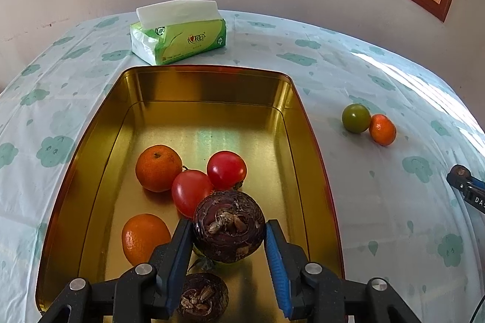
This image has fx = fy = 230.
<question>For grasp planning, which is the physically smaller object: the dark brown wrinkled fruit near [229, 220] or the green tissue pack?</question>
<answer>the dark brown wrinkled fruit</answer>
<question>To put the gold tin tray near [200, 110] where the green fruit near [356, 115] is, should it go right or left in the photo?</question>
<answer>right</answer>
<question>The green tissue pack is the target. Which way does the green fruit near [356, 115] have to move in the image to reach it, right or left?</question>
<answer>left</answer>
